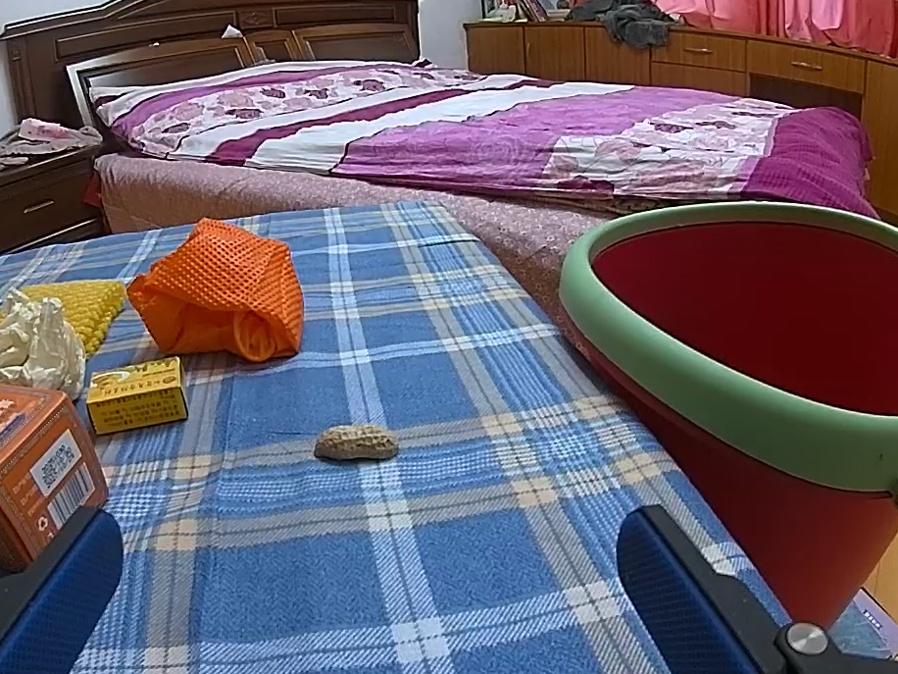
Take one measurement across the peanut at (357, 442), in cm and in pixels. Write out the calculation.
Physical size ≈ 2.8 cm
Edge pixels: (315, 444), (396, 441)
Size in the image = √((396 − 315)² + (444 − 441)²) = 81 px
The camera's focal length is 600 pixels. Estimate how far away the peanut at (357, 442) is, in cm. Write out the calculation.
Distance from the camera = focal length × physical size ÷ size in the image = 600 × 2.8 ÷ 81 = 20.7 cm
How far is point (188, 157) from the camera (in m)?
1.453
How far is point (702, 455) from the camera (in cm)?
19.5
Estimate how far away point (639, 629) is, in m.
0.132
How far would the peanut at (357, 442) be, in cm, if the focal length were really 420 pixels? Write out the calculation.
Distance from the camera = focal length × physical size ÷ size in the image = 420 × 2.8 ÷ 81 = 14.5 cm
